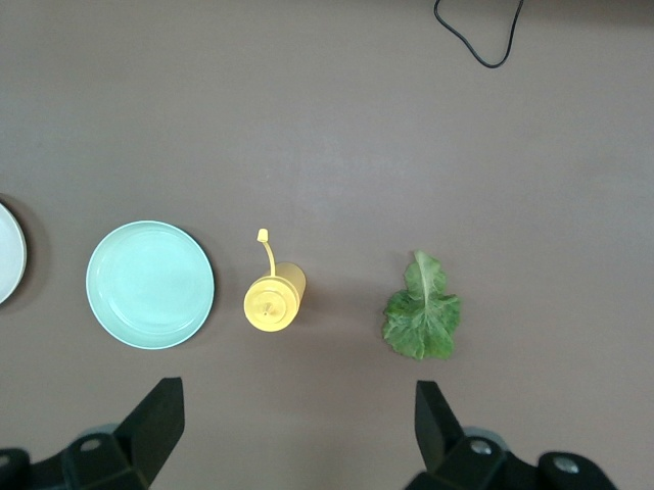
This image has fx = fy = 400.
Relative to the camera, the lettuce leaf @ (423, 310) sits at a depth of 59.3 centimeters.
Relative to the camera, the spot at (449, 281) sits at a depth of 61.3 centimeters.
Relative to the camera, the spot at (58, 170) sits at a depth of 61.4 centimeters.
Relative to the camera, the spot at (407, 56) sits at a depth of 58.9 centimeters.
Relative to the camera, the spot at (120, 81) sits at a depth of 60.2 centimeters.
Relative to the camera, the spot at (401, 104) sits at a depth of 59.4 centimeters.
